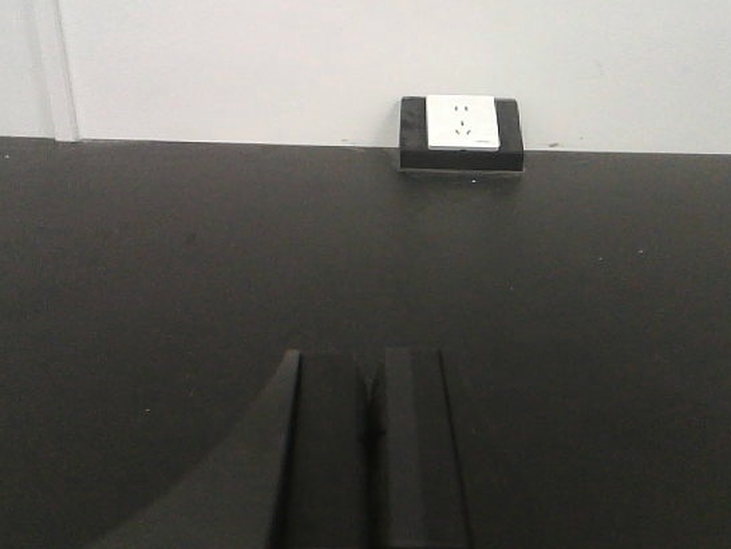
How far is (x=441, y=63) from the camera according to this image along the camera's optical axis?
31.13 inches

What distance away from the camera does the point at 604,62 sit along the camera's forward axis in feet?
2.57

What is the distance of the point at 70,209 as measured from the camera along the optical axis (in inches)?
25.18

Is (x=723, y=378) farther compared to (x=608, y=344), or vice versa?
(x=608, y=344)

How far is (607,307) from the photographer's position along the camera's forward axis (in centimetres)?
49.6

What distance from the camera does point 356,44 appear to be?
30.82 inches

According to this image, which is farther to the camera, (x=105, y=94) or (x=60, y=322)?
(x=105, y=94)

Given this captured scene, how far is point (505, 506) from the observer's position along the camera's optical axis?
82 millimetres

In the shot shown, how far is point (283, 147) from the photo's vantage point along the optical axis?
32.67 inches

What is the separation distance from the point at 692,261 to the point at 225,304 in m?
0.39

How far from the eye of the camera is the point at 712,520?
1.054 feet

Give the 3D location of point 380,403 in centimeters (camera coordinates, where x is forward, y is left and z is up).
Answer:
(10.0, -0.2, -1.9)

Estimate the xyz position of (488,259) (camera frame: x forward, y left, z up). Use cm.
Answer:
(56.2, -10.5, 1.3)

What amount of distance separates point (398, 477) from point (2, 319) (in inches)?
17.90

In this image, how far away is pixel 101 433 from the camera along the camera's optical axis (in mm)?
365

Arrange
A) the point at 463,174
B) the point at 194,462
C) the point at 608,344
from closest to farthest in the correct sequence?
the point at 194,462
the point at 608,344
the point at 463,174

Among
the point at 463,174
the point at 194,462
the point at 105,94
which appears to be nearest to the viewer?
the point at 194,462

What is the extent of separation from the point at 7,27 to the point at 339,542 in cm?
88.5

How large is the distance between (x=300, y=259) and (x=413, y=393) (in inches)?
18.04

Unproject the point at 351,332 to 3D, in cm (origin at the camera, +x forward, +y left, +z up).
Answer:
(45.7, 0.9, -4.0)

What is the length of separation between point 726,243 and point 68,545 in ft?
1.87

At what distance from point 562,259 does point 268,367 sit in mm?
281

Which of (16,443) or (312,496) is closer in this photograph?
(312,496)
